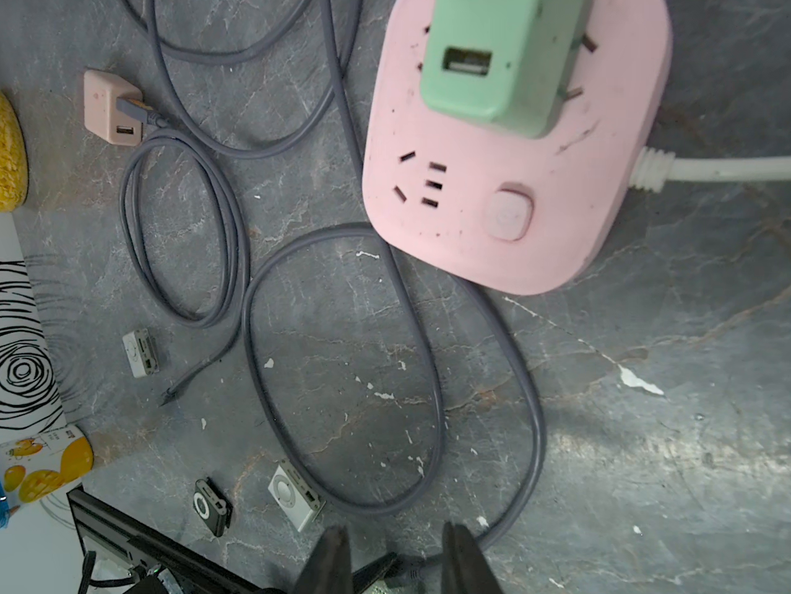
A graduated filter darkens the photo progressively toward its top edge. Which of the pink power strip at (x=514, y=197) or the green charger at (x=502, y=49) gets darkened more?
The green charger
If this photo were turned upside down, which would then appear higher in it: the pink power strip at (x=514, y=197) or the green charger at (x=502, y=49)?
The pink power strip
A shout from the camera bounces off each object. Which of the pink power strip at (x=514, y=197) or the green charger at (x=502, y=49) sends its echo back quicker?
The green charger
